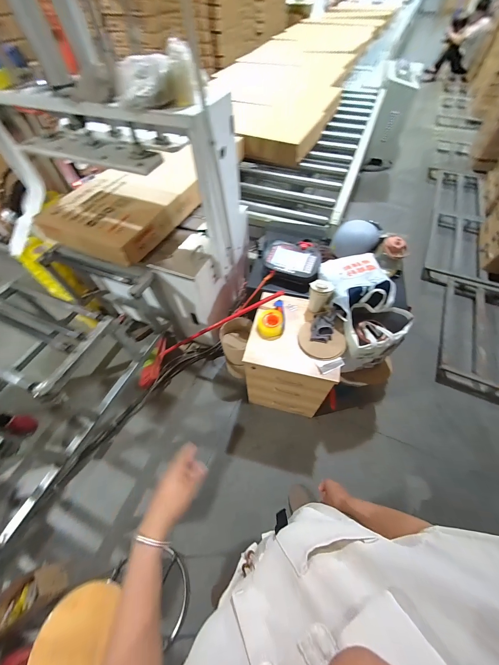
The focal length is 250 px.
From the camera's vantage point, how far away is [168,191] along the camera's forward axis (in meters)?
1.519

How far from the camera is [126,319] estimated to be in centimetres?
185.1

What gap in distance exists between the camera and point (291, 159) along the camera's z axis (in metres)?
1.666

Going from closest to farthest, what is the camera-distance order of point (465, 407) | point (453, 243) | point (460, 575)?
1. point (460, 575)
2. point (465, 407)
3. point (453, 243)

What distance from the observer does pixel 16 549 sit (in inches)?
46.76

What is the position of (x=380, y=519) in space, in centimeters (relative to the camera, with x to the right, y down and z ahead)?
(24.2, 34.4, 45.4)

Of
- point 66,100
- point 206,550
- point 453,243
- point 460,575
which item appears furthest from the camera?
point 453,243

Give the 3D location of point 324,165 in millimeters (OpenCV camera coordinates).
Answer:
(521, -1158, 1712)

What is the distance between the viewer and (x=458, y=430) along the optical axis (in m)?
1.574

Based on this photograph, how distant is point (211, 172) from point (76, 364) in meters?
0.900

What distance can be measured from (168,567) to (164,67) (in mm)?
1885

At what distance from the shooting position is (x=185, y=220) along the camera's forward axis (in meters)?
1.362

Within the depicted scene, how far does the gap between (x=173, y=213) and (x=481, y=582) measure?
1476 mm

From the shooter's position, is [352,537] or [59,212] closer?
[352,537]

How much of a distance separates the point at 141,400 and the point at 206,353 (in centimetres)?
48.6

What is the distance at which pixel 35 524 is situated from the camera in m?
1.208

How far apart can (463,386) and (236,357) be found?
1.507 m

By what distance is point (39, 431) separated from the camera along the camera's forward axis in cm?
145.2

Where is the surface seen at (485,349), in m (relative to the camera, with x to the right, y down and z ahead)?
(1.557, 0.112, 1.623)

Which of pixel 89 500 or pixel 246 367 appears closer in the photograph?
pixel 246 367

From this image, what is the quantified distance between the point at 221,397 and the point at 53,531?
101.5 centimetres

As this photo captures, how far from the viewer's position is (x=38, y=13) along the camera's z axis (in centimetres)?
77.6

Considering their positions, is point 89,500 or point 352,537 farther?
point 89,500
